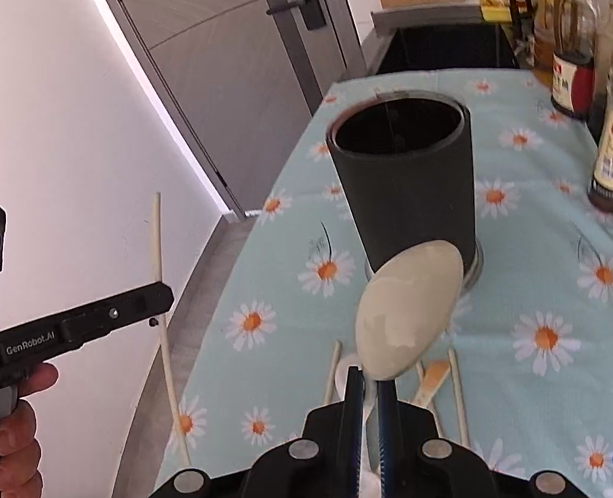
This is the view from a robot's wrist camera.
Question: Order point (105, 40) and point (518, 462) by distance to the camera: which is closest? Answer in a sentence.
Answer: Pretty sure it's point (518, 462).

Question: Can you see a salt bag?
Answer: No.

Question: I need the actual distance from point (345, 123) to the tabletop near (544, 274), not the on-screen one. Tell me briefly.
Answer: About 9.0 inches apart.

